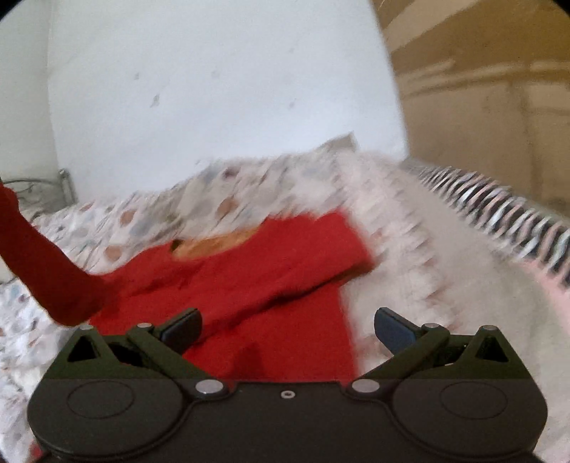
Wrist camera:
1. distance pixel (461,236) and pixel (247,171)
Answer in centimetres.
Estimated: 55.4 centimetres.
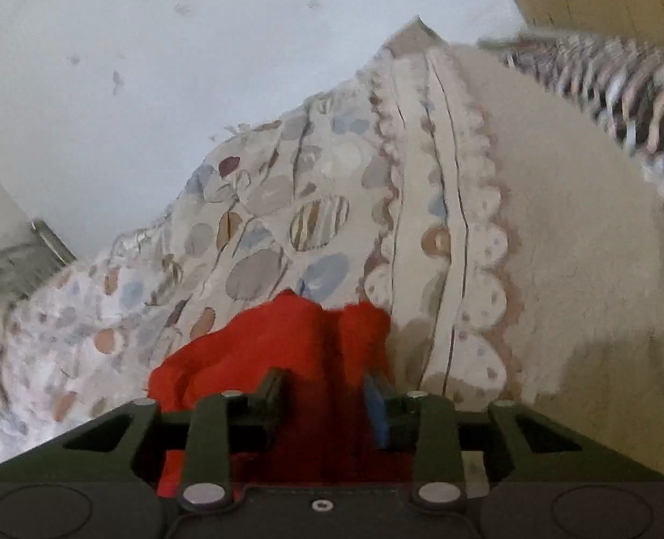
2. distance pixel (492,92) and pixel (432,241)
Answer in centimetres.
Estimated: 24.8 centimetres.
